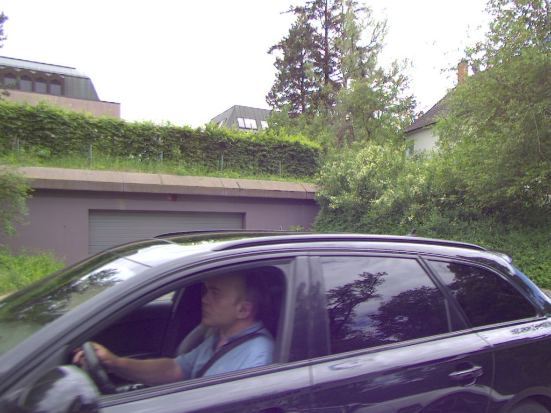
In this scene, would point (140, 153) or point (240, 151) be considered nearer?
point (140, 153)

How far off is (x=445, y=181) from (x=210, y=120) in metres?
9.61

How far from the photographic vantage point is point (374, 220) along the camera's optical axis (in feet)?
48.2

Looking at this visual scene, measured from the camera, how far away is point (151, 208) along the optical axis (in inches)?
666

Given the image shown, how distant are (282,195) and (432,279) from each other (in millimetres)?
16788

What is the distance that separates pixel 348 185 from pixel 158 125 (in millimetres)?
7656

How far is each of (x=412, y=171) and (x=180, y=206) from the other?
9.17m

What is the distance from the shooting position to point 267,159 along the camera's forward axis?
20.2 m

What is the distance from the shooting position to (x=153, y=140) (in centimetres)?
1819

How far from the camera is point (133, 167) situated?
1701cm

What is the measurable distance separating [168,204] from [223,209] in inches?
87.6

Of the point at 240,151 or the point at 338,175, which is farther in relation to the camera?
the point at 240,151

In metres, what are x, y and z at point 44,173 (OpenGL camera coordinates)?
(-7.20, 0.99, -14.98)

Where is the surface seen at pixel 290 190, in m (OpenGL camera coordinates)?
(0.66, 0.61, -18.78)

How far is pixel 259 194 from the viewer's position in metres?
18.5

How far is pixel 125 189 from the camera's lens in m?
16.3

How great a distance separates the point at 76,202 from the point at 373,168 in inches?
422

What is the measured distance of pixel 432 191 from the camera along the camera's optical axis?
1454 cm

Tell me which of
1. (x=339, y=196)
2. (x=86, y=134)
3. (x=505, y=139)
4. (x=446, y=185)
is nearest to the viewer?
(x=505, y=139)

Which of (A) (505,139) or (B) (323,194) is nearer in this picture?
(A) (505,139)

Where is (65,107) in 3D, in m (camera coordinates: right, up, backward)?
(-7.27, 3.31, -16.73)

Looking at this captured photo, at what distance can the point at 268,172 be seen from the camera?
19567 mm

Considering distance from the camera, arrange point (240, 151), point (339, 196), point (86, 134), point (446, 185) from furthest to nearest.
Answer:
point (240, 151) → point (86, 134) → point (339, 196) → point (446, 185)
